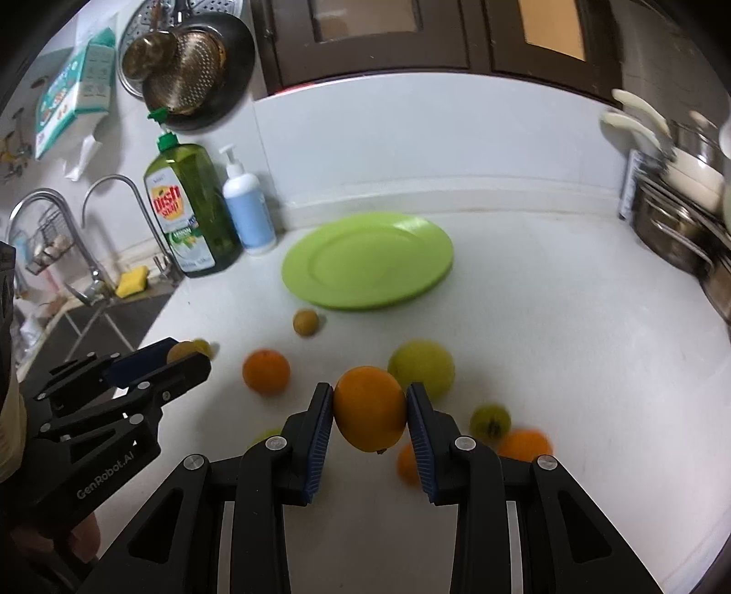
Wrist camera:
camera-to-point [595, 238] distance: 36.2 centimetres.
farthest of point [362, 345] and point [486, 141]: Point [486, 141].
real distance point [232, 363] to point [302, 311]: 9.4 centimetres.
